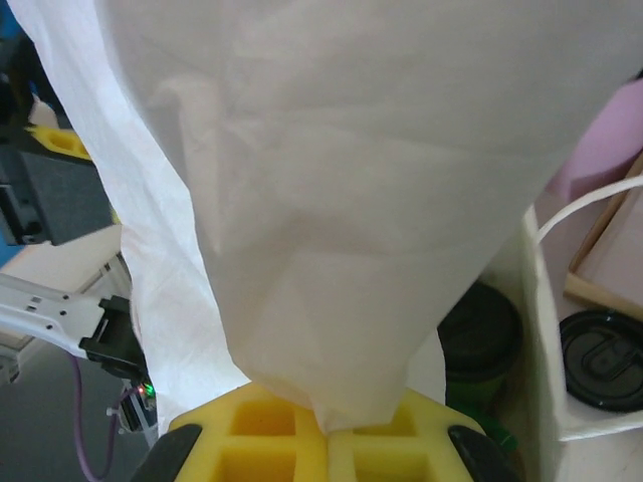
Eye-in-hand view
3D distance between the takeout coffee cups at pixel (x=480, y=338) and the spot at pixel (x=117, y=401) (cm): 51
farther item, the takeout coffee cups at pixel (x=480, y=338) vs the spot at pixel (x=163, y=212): takeout coffee cups at pixel (x=480, y=338)
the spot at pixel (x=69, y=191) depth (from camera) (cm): 19
